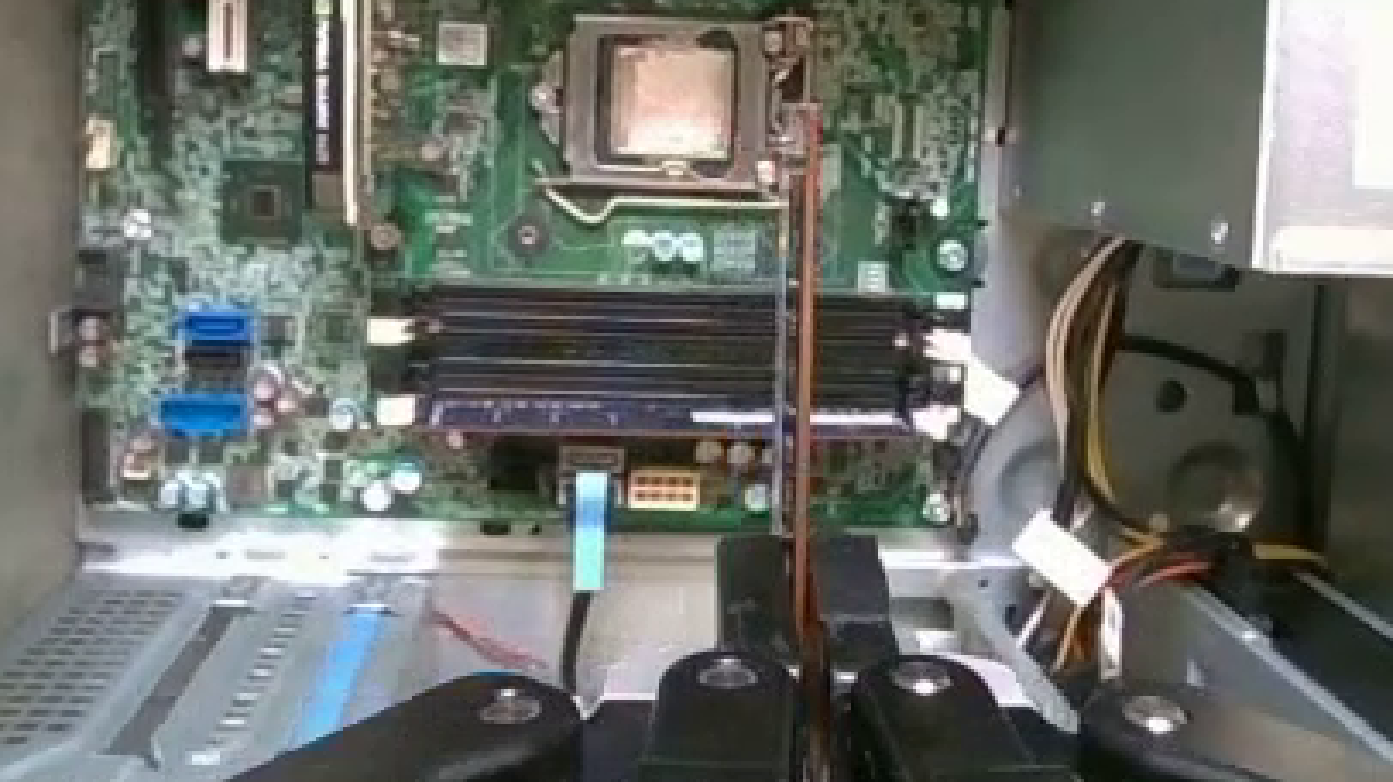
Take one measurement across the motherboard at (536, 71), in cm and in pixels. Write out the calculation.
Real span ≈ 24.5 cm
Edge pixels: (88, 48), (982, 94)
Span in the image = √((982 − 88)² + (94 − 48)²) = 895 px
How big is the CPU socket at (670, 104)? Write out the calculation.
Real span ≈ 6.2 cm
Edge pixels: (540, 104), (766, 104)
Span in the image = 766 − 540 = 226 px
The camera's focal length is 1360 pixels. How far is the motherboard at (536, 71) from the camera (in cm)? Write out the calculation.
Depth = focal length × real span / span in the image = 1360 × 24.5 / 895 = 37.2 cm
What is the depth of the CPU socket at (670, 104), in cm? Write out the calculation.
Depth = focal length × real span / span in the image = 1360 × 6.2 / 226 = 37.3 cm
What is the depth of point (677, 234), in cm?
37.8
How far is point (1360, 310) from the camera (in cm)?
38.1
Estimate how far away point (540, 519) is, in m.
0.383
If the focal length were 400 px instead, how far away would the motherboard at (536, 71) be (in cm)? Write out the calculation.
Depth = focal length × real span / span in the image = 400 × 24.5 / 895 = 10.9 cm
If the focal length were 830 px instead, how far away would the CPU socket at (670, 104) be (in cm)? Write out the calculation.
Depth = focal length × real span / span in the image = 830 × 6.2 / 226 = 22.8 cm
